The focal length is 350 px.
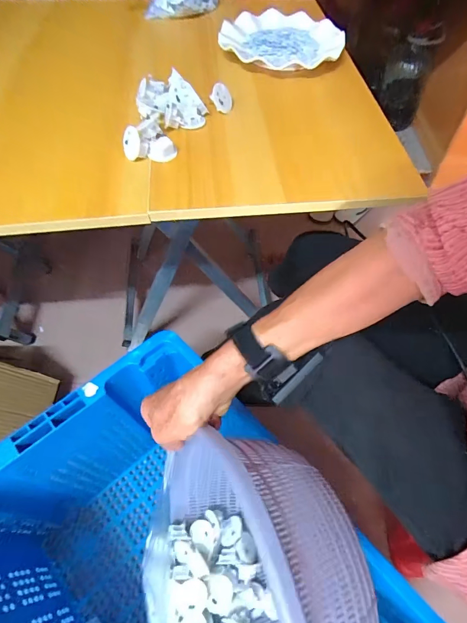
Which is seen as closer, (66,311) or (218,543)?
(218,543)

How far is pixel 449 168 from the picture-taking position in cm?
120.0

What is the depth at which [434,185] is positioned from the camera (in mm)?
1241

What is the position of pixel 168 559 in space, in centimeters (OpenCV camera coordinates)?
(-7.4, 29.4, 42.5)

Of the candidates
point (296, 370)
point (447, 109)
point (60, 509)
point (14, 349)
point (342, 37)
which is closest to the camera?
point (296, 370)

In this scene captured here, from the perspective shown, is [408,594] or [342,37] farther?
[342,37]

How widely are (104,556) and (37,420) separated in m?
0.343

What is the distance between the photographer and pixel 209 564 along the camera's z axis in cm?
41.4

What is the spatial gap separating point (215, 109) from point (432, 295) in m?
0.353

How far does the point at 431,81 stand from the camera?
105.8 centimetres

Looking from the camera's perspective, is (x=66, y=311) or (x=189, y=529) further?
(x=66, y=311)

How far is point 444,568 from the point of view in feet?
1.023

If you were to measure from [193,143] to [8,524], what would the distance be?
2.004 feet

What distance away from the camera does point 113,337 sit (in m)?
0.918

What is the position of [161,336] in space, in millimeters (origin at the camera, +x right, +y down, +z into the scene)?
(-104, 38, 546)

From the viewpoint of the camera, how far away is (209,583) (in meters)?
0.402

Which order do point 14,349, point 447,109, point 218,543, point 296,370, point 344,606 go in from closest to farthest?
1. point 344,606
2. point 296,370
3. point 218,543
4. point 14,349
5. point 447,109

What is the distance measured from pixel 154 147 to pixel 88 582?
70.9 cm

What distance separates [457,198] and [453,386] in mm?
262

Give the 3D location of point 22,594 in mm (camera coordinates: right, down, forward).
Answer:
(-298, 408, 538)

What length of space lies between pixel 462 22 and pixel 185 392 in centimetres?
131.6

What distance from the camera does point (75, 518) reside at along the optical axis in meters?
0.687

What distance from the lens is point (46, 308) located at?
97.0cm
